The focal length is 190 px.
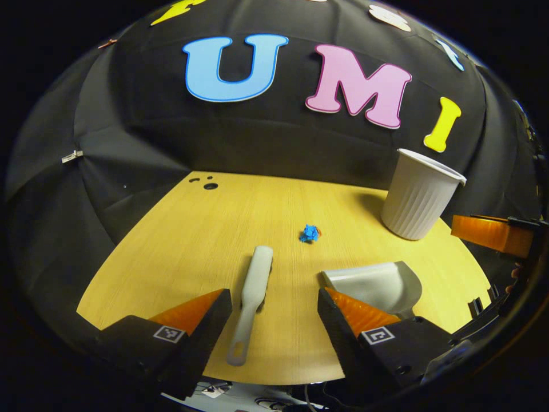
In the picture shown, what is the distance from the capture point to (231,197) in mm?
563

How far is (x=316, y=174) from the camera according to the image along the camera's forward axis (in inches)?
26.70

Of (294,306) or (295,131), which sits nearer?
(294,306)

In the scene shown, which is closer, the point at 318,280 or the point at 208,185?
the point at 318,280

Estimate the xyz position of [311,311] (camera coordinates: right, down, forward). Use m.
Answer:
(0.064, 0.205, 0.263)

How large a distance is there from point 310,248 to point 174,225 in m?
0.35

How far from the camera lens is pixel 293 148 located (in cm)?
60.8

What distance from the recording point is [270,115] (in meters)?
0.52

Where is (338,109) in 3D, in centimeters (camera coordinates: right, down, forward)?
(20.6, -35.2, 48.3)

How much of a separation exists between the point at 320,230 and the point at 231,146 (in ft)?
1.46

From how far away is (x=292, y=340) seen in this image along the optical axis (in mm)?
211

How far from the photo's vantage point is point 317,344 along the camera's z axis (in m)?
0.20

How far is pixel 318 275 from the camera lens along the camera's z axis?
33.6 cm

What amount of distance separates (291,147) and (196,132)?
345mm

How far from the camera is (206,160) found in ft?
2.15

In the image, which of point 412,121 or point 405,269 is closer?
point 405,269

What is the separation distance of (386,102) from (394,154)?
233 mm

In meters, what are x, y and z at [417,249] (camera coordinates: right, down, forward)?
(0.414, 0.138, 0.397)

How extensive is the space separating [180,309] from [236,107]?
0.60m

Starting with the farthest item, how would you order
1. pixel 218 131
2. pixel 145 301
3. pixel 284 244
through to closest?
pixel 218 131 → pixel 284 244 → pixel 145 301

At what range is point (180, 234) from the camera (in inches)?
15.59

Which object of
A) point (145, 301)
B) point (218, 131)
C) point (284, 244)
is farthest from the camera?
point (218, 131)

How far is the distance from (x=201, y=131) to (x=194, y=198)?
0.888 ft
